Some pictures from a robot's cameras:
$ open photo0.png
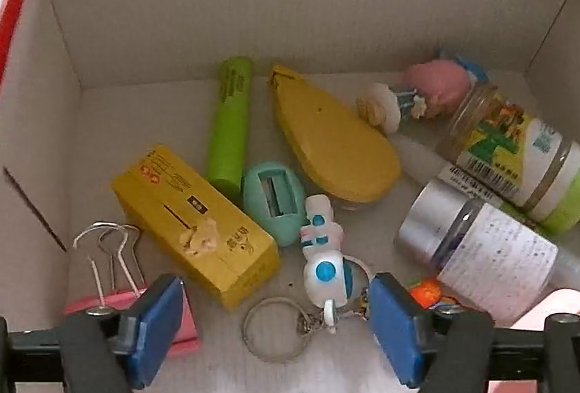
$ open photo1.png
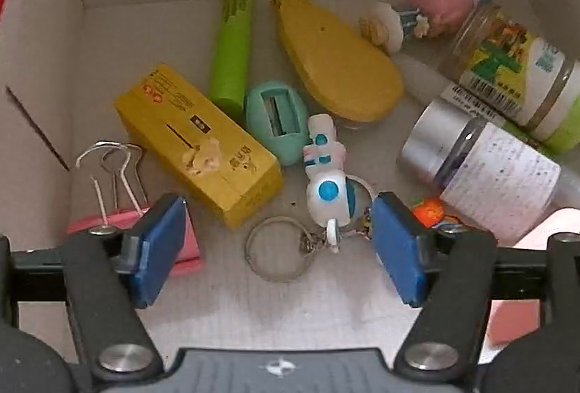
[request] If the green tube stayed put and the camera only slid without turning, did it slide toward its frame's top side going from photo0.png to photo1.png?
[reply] no
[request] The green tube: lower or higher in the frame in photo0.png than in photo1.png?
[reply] lower
